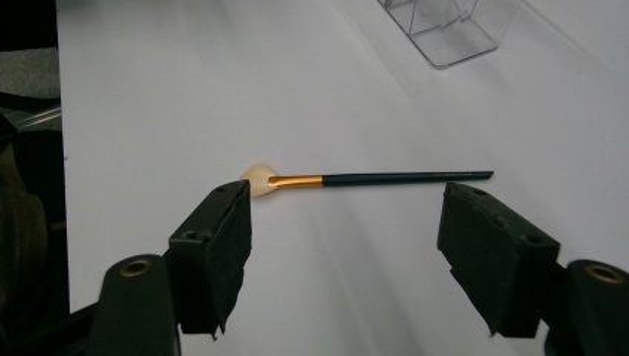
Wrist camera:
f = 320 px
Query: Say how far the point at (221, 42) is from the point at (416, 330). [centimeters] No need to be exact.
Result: I'd say 28 cm.
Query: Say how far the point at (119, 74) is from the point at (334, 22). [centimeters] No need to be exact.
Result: I'd say 20 cm.
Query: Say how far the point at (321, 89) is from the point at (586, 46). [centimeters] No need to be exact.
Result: I'd say 21 cm.
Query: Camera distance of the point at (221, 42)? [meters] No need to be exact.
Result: Looks like 0.29 m.
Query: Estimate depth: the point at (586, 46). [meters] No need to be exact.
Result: Somewhere near 0.25 m.
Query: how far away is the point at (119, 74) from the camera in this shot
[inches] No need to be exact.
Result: About 11 in.
